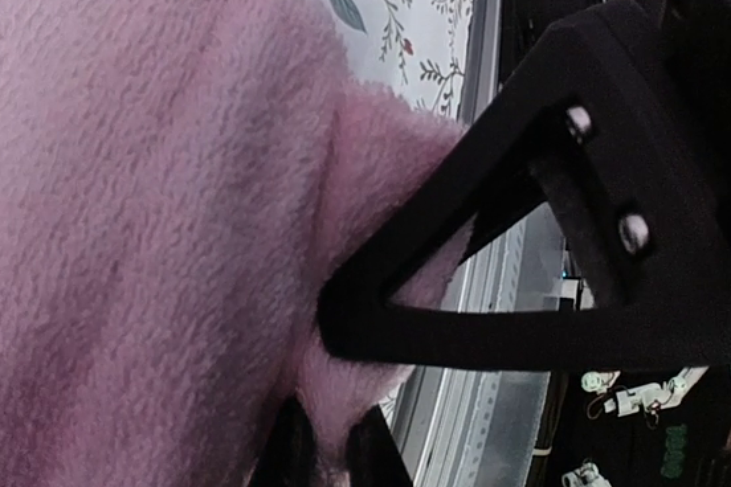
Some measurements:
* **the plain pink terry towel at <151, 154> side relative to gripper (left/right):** left
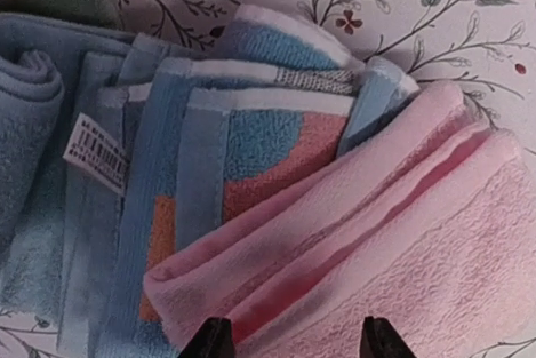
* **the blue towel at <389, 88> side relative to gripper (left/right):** right
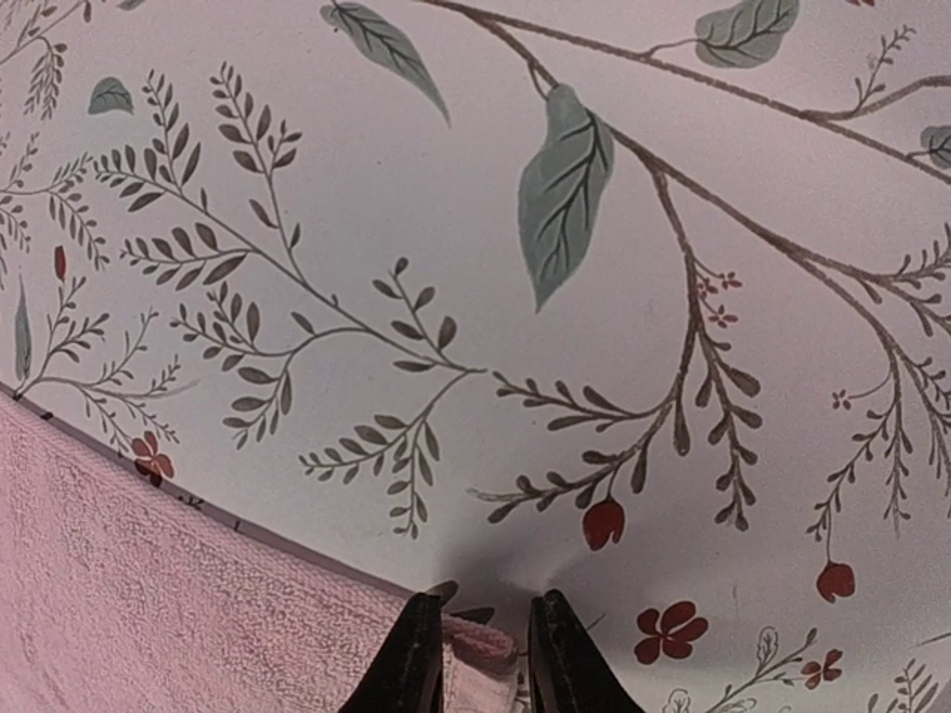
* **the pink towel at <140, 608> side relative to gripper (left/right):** left
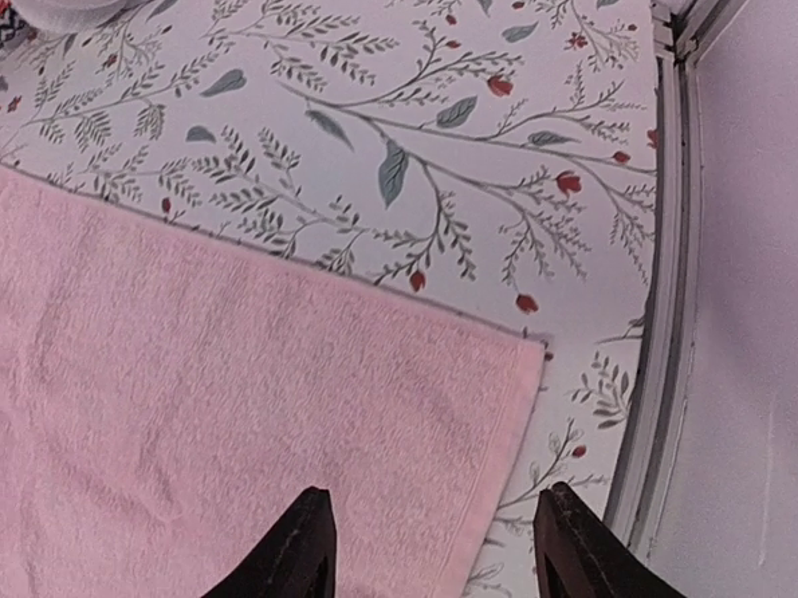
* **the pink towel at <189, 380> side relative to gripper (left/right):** left
